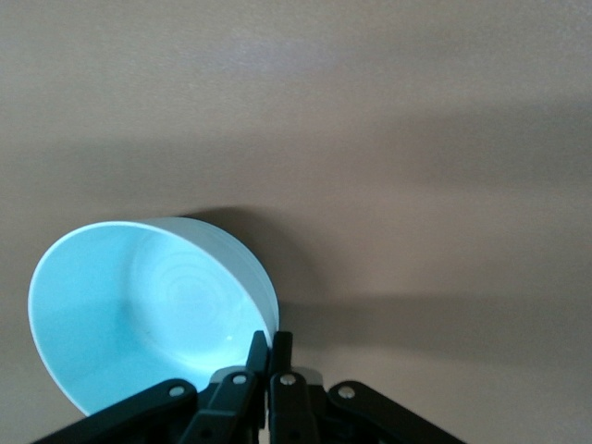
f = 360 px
Operator: Estimate how far from the lens the blue bowl seen at (140, 305) is. In centimeters, please. Roughly is fine. Leave out the unit.
Robot: 20
Operator: What distance separates the point at (185, 220) from the camera? In centimeters, please. Roughly is fine. Leave out the unit.
Robot: 17
Operator: What distance is the point at (572, 15) from the camera at? In centimeters, please. Roughly is fine. Leave out the unit.
Robot: 12
